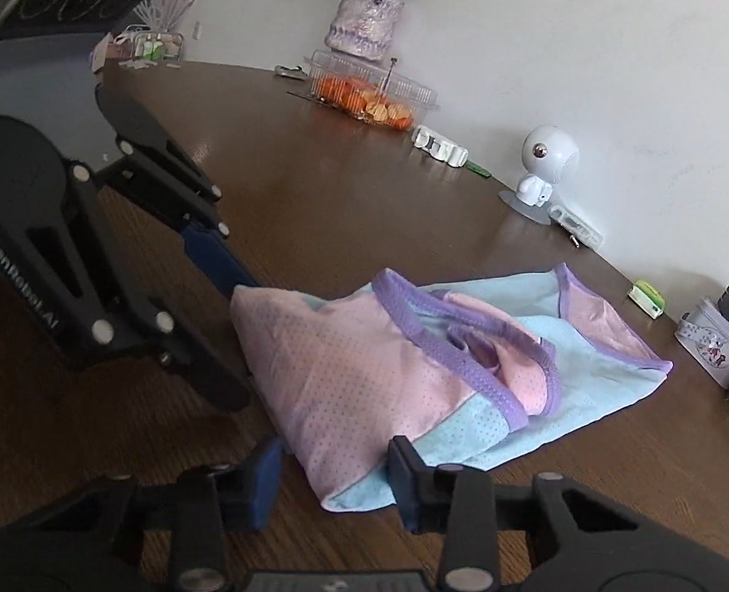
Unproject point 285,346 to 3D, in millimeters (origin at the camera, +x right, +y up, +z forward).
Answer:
(-31, -20, 175)

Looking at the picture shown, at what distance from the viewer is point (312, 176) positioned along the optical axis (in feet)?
1.385

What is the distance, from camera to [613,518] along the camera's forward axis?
0.067m

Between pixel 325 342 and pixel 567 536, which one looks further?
pixel 325 342

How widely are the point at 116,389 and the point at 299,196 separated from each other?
0.249 m

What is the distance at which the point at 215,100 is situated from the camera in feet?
1.886

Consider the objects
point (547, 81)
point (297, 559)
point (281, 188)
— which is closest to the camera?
point (297, 559)

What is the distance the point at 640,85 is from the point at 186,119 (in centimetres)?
61.2

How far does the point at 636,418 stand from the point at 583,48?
0.577 meters

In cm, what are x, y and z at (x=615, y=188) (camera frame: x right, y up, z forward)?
(36.6, 16.4, 58.5)

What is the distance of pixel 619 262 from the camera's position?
0.593 metres

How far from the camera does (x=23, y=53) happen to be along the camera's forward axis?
0.101 metres

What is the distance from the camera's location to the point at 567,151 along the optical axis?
54.8cm

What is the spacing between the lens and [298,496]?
0.508 ft

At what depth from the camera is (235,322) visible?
0.193 m

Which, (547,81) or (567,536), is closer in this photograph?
(567,536)

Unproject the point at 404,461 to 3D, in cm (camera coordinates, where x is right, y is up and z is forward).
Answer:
(1.1, -4.2, 11.2)

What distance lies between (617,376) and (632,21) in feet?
1.840

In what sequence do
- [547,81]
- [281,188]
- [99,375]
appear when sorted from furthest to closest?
[547,81]
[281,188]
[99,375]

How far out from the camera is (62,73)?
0.126 meters

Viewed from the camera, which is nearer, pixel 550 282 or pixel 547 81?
pixel 550 282

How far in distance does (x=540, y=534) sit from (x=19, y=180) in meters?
0.158

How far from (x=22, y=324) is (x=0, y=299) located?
0.024 m
